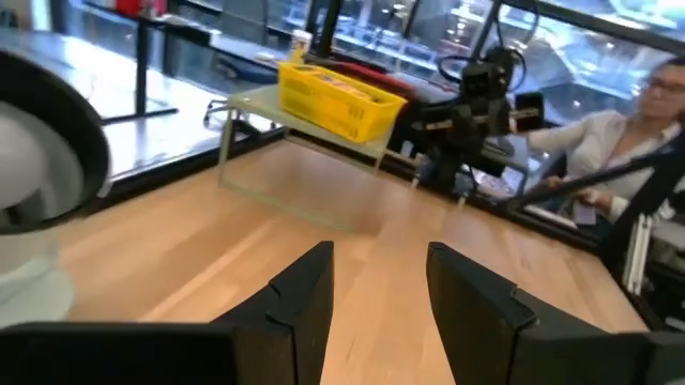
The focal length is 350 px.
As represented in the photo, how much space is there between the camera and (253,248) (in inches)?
17.65

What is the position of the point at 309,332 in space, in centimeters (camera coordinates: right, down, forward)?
(-0.7, 2.8, 7.1)

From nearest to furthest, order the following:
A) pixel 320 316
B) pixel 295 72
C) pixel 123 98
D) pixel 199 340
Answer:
1. pixel 199 340
2. pixel 320 316
3. pixel 295 72
4. pixel 123 98

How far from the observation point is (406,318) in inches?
16.53

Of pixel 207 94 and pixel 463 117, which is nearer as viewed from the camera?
pixel 463 117

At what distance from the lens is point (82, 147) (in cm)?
23.7

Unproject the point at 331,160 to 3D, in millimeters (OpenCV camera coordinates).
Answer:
(-33, -82, 801)

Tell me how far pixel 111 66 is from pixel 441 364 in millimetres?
4400

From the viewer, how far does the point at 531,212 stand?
0.839 meters

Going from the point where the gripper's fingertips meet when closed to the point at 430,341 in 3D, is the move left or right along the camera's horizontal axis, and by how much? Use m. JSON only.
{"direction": "right", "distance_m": 0.087}

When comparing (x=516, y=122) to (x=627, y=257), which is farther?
(x=627, y=257)

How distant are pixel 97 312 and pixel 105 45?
4648mm

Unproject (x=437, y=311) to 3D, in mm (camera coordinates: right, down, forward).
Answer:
(25, 32, 95)

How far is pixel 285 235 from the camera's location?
494mm

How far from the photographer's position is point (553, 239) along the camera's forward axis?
0.786 m

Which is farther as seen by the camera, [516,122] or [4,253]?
[516,122]

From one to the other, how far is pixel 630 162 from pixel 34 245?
3.056 feet

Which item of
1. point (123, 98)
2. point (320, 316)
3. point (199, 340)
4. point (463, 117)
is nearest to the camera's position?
point (199, 340)

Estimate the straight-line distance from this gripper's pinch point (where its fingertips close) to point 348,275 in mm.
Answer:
359

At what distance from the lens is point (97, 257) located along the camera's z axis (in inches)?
14.06

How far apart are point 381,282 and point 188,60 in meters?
4.049

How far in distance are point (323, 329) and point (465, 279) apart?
37 millimetres

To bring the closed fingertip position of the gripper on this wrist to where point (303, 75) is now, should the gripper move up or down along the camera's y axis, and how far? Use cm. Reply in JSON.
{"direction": "up", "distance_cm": 18.1}

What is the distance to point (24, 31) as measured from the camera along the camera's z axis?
3.684 m

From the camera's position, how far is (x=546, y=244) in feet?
2.455

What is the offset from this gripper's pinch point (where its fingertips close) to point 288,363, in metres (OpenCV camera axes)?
(-0.019, 0.008, -0.054)
